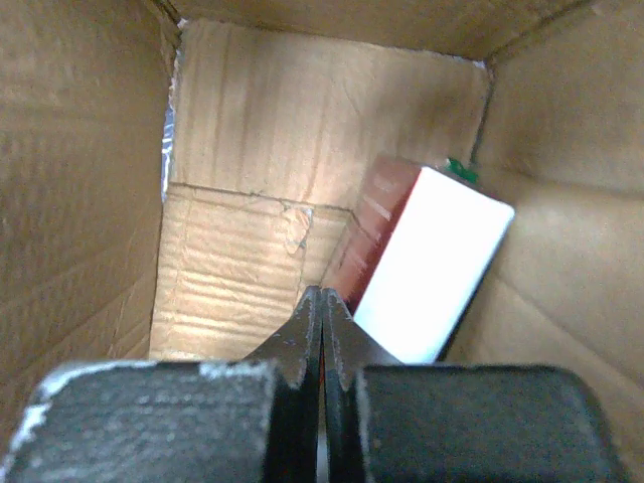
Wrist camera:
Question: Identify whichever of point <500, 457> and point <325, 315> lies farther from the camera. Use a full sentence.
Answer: Looking at point <500, 457> and point <325, 315>, the one further back is point <325, 315>.

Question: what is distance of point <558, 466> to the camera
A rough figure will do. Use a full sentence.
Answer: Judging by eye, point <558, 466> is 29 mm from the camera.

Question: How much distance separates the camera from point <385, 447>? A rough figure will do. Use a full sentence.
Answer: From where the picture was taken, point <385, 447> is about 30 mm away.

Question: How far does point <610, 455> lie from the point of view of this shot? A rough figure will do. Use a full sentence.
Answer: The estimated depth of point <610, 455> from the camera is 30 mm.

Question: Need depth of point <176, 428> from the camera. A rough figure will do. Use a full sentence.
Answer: Judging by eye, point <176, 428> is 31 mm from the camera.

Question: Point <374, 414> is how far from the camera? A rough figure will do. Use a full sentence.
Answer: Seen from the camera, point <374, 414> lies at a depth of 32 mm.

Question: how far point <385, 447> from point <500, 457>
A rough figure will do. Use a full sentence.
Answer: A straight line from point <385, 447> to point <500, 457> would be 9 mm long.

